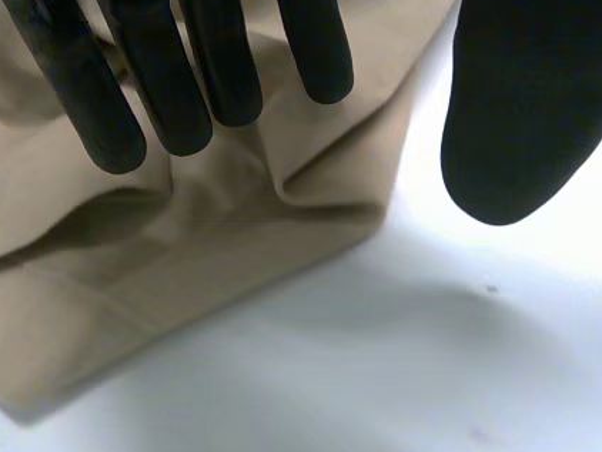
Q1. Range to the spot at (438,402) in metres?
A1. Maybe 0.307 metres.

Q2. Estimate depth: the spot at (411,321). I need it in metres.
A2. 0.319 metres.

Q3. Estimate how far from the lens the spot at (290,429) is. I need it in metres.
A3. Its depth is about 0.310 metres.

Q4. Length of the straight line joining the spot at (581,368) and the spot at (290,429) in metres?
A4. Estimated: 0.158 metres.

